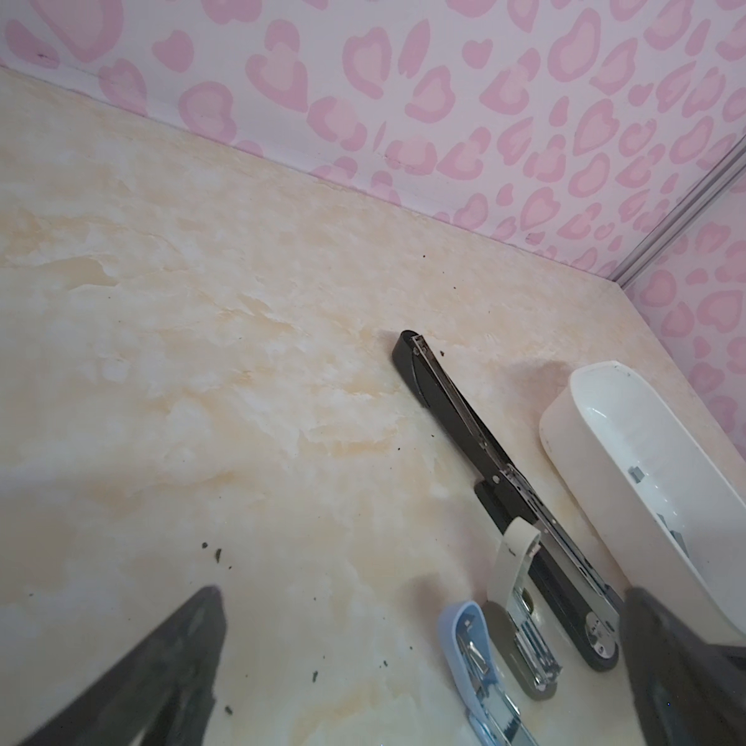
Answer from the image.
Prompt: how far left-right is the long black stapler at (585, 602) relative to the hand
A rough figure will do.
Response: 5 inches right.

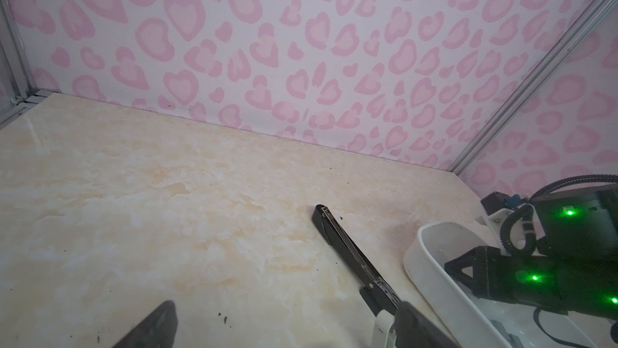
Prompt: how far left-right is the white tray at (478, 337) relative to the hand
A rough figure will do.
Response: 10 inches right.

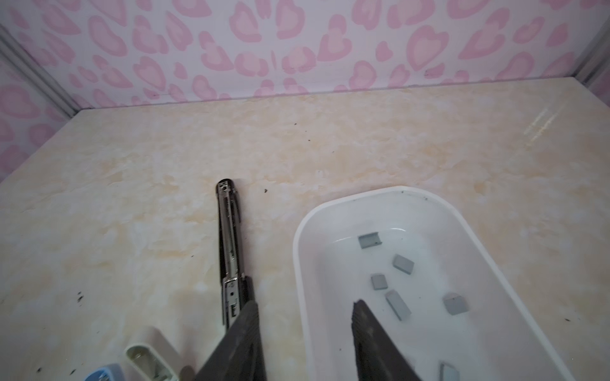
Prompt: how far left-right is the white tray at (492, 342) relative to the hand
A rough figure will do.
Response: 6 inches right.

